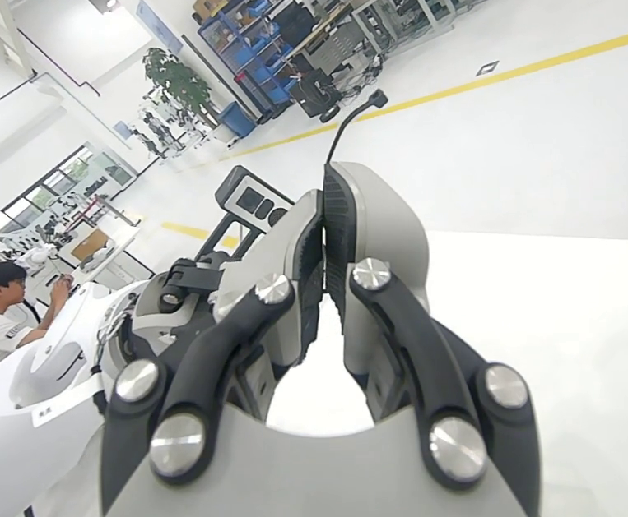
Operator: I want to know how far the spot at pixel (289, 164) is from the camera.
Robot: 348.8 centimeters
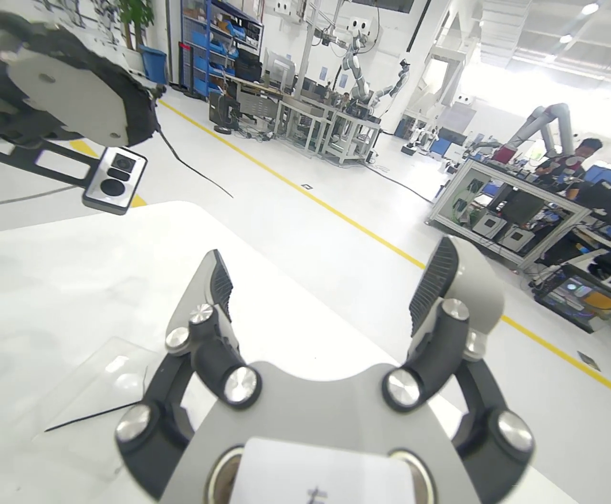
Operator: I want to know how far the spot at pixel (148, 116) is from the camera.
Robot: 15.1 centimeters
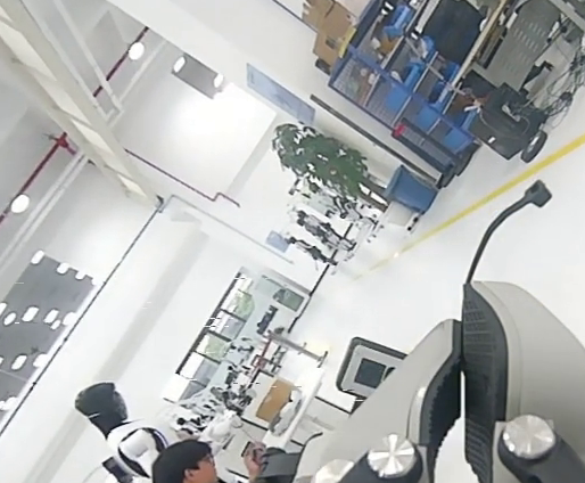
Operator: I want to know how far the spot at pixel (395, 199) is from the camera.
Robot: 582.4 centimeters
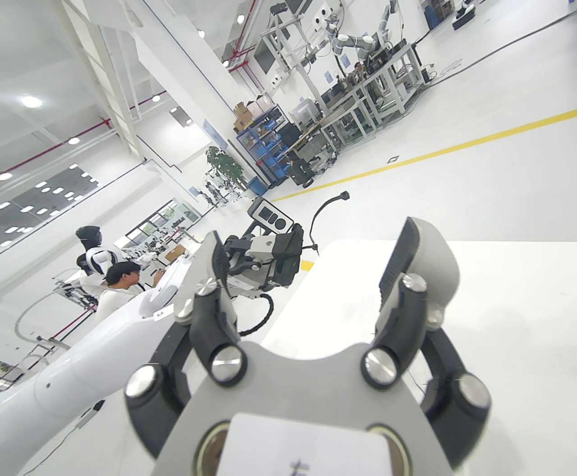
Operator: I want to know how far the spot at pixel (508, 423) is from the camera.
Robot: 21.0 centimeters
